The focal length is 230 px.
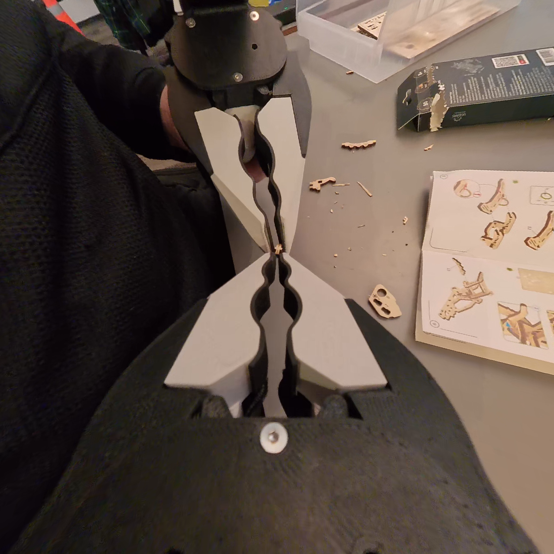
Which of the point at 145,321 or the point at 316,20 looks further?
the point at 316,20

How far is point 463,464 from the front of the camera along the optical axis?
0.161 ft

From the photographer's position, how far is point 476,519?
4.0cm

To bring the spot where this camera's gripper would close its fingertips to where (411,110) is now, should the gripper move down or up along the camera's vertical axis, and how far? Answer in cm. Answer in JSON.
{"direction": "up", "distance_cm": 18.7}

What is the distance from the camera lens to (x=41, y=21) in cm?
14.6

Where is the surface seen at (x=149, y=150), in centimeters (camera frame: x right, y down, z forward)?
(-15.3, -15.3, 28.0)

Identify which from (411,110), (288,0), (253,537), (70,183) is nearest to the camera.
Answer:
(253,537)

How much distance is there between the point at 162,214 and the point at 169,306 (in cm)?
8.1

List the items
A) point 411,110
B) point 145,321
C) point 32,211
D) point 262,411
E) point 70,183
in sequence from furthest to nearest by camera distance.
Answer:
point 411,110
point 262,411
point 145,321
point 70,183
point 32,211

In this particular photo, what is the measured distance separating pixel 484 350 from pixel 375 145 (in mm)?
256

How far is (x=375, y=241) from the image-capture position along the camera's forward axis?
238 mm

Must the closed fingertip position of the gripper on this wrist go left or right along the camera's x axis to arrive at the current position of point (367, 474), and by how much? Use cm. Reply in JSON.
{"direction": "right", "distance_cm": 1.7}

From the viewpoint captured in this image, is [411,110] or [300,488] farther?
[411,110]

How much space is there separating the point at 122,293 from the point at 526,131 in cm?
42.9

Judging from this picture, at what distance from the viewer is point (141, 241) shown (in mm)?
169

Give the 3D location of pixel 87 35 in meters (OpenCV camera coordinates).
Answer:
(-2.513, -3.210, 3.084)

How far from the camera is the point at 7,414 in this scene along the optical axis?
100 millimetres

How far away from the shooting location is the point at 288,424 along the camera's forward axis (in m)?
0.052

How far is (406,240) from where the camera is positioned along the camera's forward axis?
23.2 cm

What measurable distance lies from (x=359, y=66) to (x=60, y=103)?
0.402 meters

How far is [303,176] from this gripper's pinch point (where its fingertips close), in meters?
0.189

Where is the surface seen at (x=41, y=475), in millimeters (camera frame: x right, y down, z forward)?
(-107, 90, 105)

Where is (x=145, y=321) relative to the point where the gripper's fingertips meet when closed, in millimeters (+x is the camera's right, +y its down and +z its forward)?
(-93, 46, 11)

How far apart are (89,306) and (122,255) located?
0.038 meters

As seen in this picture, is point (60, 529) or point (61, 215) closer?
point (60, 529)

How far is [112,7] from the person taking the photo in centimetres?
133.5
